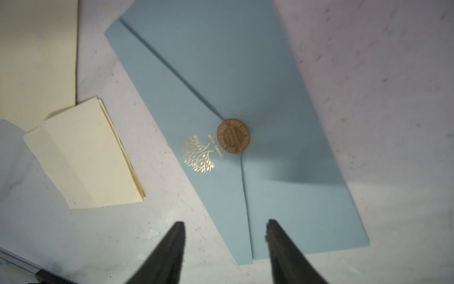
What's the depth of the folded cream letter paper @ 83,155 in this frame? (in centimeters)
around 17.9 centimeters
Which is closer to your fingertips, the larger flat cream sheet @ 37,49 or the light blue paper envelope @ 221,73?
the light blue paper envelope
Using the camera on my hand, how far up or down is the round bronze seal @ 233,136 from where I point? (in centimeters)
up by 3.4 centimeters
Left or right: which way must the jaws travel to line up with the folded cream letter paper @ 83,155?
left
